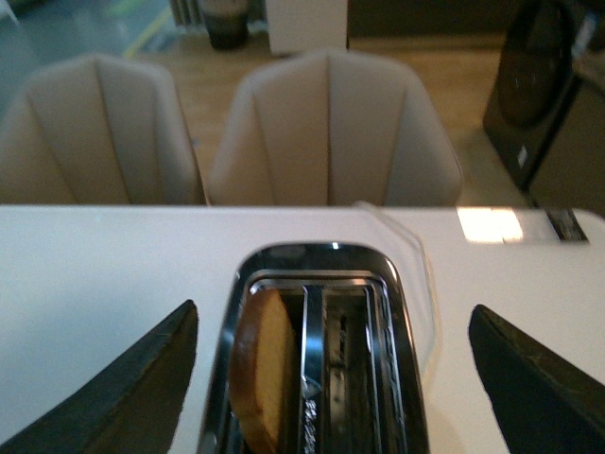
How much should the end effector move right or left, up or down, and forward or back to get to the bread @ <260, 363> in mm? 36 left, 132 down, 97 forward
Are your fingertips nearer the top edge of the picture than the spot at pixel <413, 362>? yes
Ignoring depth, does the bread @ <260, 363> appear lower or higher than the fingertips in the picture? lower
